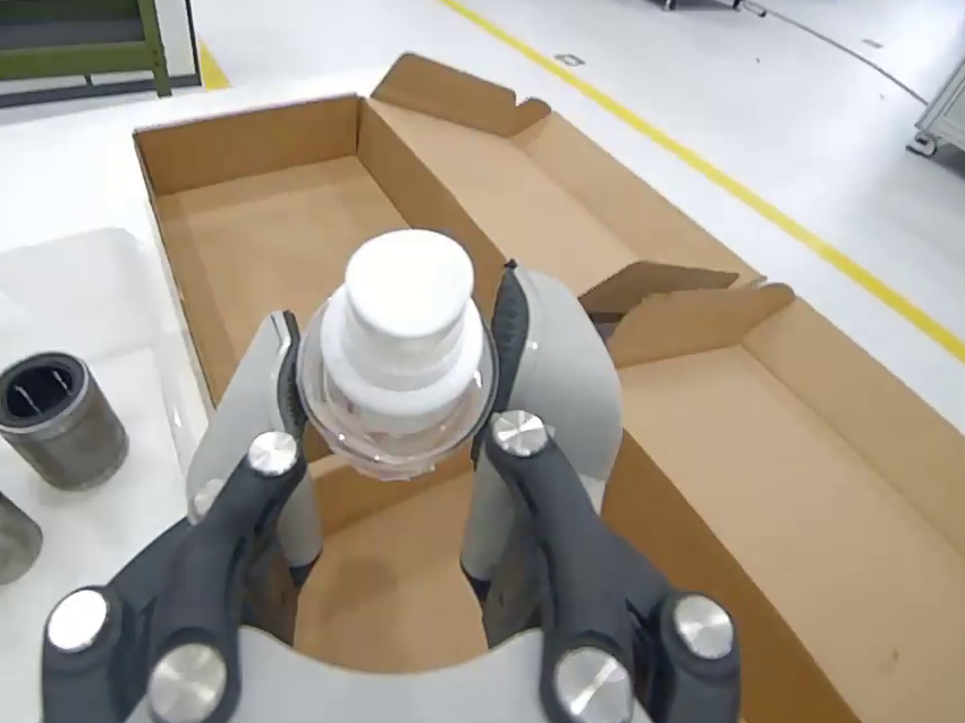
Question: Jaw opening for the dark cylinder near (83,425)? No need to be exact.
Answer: Somewhere near 5 cm.

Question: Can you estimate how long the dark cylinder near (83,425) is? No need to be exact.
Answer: around 8 cm

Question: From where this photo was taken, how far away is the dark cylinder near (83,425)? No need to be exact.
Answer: Close to 28 cm.

